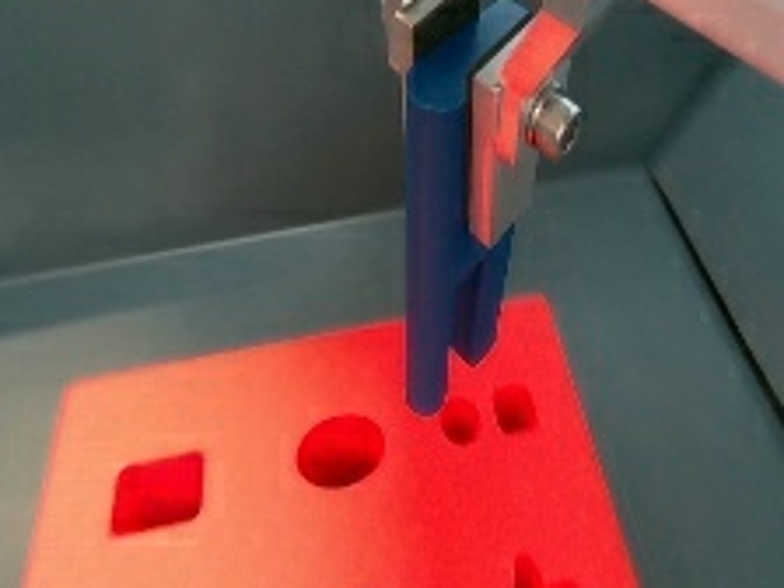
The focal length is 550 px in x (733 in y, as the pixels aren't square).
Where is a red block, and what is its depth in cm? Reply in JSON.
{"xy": [218, 537], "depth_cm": 21.4}
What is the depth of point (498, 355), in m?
0.262
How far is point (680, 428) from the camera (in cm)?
30.2
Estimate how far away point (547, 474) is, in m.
0.233
